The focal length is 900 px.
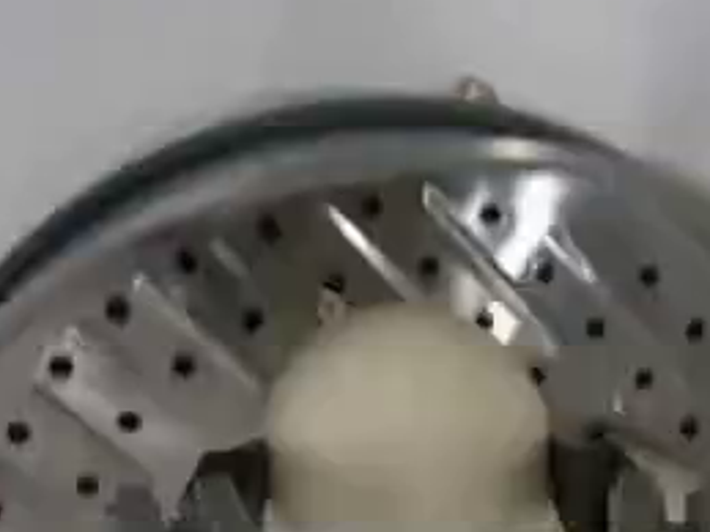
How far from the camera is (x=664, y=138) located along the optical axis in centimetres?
41.9

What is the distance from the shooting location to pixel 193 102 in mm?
380

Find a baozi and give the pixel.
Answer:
(404, 420)

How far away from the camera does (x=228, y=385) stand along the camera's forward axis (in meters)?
0.253

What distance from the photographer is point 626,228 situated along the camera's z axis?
25.9 cm

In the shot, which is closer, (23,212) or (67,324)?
(67,324)

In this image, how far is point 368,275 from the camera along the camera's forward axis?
252mm

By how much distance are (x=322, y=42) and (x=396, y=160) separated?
0.717 feet

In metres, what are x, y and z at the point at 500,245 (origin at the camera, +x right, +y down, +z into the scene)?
(0.042, -0.006, 0.256)

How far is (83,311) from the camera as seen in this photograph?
241 millimetres

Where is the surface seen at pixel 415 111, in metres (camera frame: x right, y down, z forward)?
(0.014, -0.037, 0.214)

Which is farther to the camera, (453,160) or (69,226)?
(69,226)

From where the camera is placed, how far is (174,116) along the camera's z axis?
0.380m

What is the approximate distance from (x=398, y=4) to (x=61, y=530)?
249 millimetres

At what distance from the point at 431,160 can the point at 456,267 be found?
0.081 metres

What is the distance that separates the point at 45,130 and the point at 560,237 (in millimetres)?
226

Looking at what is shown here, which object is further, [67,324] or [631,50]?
[631,50]

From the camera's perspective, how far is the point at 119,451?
0.254 m
